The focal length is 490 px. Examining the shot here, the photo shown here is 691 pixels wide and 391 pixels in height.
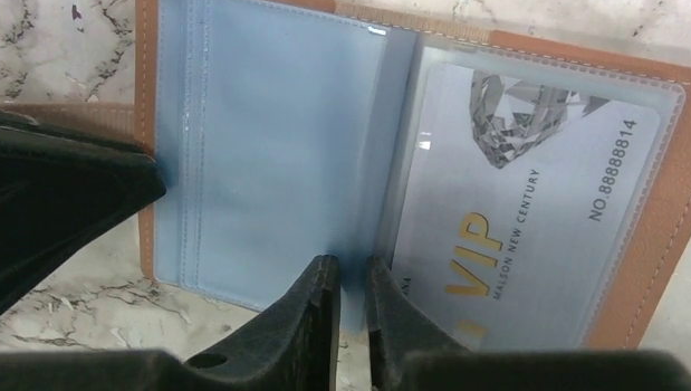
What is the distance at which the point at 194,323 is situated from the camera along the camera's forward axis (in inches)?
7.19

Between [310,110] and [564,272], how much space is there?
0.278 ft

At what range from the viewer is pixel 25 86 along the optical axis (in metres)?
0.172

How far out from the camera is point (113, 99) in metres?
0.163

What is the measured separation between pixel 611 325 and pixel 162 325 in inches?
6.16

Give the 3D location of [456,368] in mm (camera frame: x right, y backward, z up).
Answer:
(7, -32, -12)

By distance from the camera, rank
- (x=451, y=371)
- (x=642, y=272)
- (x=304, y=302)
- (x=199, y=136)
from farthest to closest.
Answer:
(x=199, y=136)
(x=642, y=272)
(x=304, y=302)
(x=451, y=371)

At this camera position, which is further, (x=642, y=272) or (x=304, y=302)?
(x=642, y=272)

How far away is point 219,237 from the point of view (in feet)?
0.533

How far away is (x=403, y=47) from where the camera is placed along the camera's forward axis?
129 millimetres

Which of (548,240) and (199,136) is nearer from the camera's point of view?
(548,240)

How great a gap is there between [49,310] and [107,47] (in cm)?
11.4

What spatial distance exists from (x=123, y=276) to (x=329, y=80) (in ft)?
0.370

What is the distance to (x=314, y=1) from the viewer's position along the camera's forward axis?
13.4 cm

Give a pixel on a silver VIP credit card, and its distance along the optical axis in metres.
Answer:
(530, 204), 0.130 metres

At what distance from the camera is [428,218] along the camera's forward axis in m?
0.140

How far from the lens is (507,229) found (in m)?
0.133

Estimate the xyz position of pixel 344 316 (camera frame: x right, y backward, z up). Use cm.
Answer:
(0.0, -15.9, -4.0)
